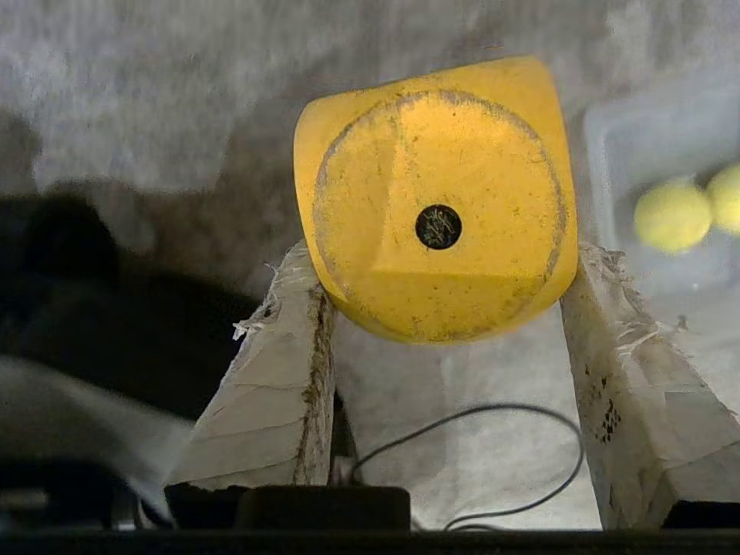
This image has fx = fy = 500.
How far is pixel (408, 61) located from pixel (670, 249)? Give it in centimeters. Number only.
30.6
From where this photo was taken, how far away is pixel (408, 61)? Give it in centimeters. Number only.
41.9
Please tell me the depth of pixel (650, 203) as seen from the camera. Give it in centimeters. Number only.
46.2
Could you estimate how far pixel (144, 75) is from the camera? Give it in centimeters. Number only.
44.2
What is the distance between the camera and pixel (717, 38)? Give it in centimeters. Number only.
39.3
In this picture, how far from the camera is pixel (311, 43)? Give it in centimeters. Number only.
41.8
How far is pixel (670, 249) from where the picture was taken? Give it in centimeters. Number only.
46.1
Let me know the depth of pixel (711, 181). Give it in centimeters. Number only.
45.0
